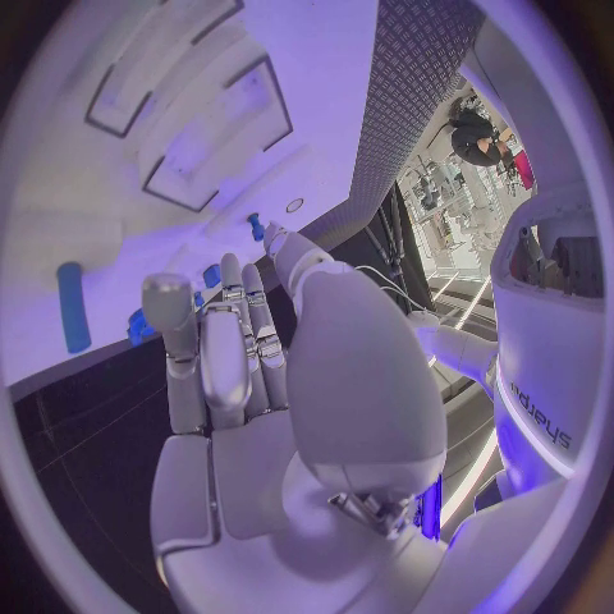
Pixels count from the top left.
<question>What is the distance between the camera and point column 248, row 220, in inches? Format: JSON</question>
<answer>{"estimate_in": 6.2}</answer>
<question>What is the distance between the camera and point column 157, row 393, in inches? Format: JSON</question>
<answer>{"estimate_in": 23.9}</answer>
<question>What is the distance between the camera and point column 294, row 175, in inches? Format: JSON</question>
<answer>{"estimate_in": 5.5}</answer>
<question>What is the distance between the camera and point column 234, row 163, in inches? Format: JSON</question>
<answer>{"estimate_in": 2.9}</answer>
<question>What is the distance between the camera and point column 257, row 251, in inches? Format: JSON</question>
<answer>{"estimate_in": 10.0}</answer>
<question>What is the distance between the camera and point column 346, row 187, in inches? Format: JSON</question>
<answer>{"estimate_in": 8.8}</answer>
